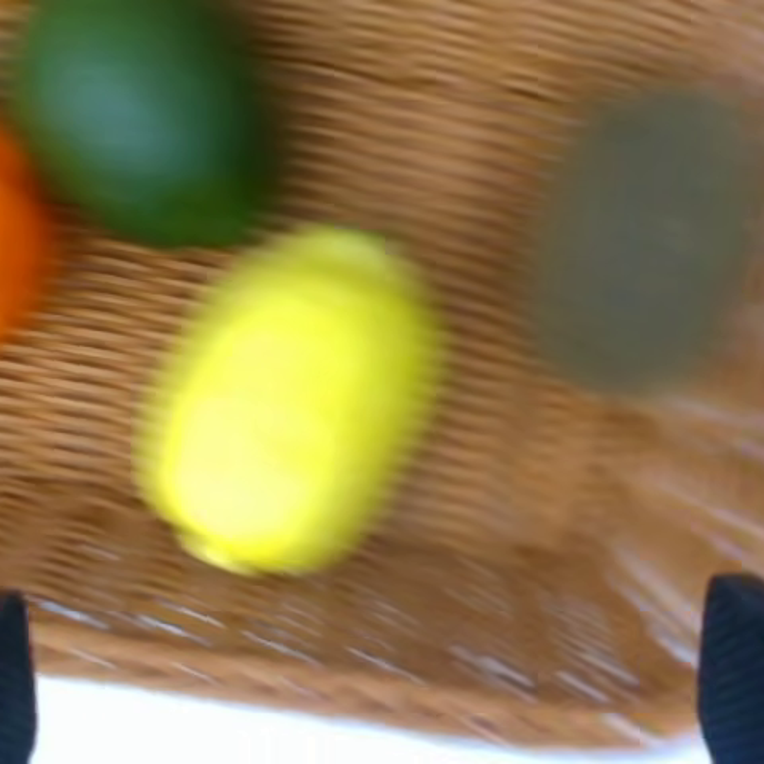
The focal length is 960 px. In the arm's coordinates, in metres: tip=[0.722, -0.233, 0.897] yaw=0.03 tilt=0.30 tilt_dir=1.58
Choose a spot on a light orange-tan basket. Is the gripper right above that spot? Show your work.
Light orange-tan basket: at (519, 605)
Spot straight below the gripper: (349, 480)
Error right in the image ≈ 0.046 m
Error up in the image ≈ -0.040 m
Image right, in the arm's axes = (cos(yaw), sin(yaw)) = (cos(0.03), sin(0.03)) = (1.000, 0.030)
Image up, in the arm's axes = (-sin(yaw), cos(yaw)) = (-0.030, 1.000)
Move = error right · image right + error up · image up = 0.046 · (1.000, 0.030) + (-0.040) · (-0.030, 1.000) = (0.047, -0.039) m
Target = tip + move = (0.722, -0.233) + (0.047, -0.039) = (0.769, -0.272) m
Distance to move = √(0.047² + (-0.039)²) = 0.061 m
Lined up (within 0.02 m)? 0.061 ≥ 0.02, so no
